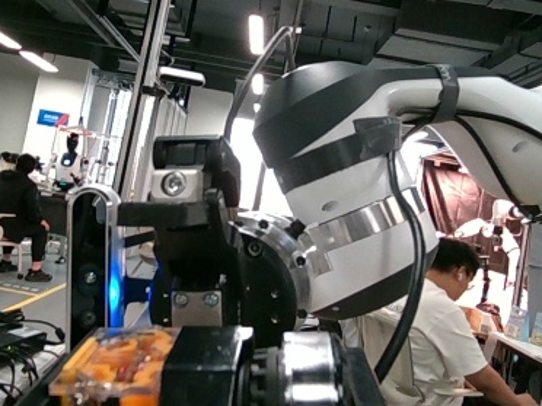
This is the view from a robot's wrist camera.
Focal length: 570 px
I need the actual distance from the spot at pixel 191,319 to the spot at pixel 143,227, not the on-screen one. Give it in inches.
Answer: 1.8 inches or so.
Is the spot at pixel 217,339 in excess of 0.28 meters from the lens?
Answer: no
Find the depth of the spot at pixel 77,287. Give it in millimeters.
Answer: About 284 millimeters.
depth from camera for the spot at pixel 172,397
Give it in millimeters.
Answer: That's 122 millimeters.
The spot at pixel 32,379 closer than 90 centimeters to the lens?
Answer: no
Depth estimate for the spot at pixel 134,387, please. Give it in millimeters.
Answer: Roughly 123 millimeters from the viewpoint.
